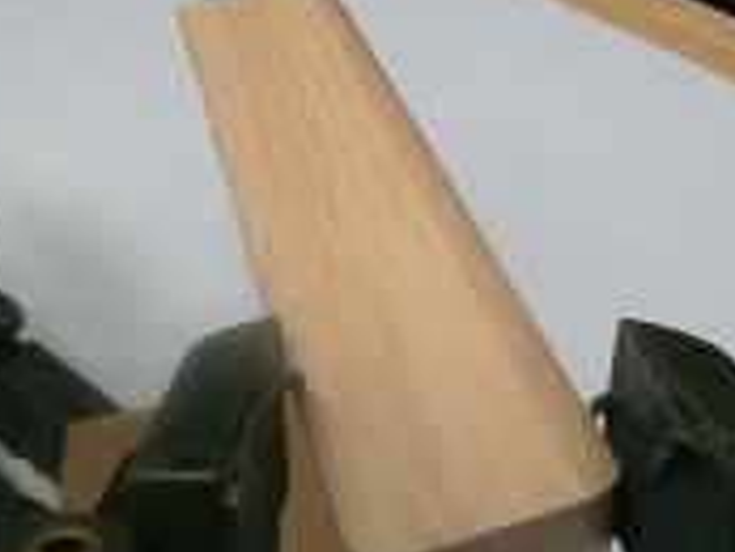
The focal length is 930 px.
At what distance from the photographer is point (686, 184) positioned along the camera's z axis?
13.48 inches

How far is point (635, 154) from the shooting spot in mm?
357

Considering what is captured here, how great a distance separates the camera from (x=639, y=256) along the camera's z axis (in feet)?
1.011

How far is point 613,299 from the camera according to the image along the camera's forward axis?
29.1 cm

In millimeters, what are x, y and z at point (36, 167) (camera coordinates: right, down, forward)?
(-121, -39, 341)

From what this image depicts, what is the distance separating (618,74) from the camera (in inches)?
15.98

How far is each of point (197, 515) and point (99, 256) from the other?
245 mm

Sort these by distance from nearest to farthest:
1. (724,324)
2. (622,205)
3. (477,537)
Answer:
1. (477,537)
2. (724,324)
3. (622,205)

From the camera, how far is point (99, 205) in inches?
12.73

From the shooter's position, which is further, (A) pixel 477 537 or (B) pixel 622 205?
(B) pixel 622 205

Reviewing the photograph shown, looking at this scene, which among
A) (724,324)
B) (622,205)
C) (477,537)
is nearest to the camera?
(477,537)

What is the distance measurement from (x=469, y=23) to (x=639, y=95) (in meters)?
0.092

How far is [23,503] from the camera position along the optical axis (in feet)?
0.558

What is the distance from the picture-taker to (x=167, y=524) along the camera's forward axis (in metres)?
0.069

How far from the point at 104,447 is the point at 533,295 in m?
0.151

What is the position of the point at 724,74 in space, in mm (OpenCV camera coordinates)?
(169, -95, 449)

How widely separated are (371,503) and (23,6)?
416 millimetres

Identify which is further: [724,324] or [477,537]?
[724,324]

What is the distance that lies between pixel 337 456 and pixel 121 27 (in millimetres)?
375

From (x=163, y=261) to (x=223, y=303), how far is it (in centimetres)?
2.9

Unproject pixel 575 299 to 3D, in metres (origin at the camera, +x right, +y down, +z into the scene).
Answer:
(0.065, 0.008, 0.291)

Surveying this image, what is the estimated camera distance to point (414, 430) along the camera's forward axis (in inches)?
3.59
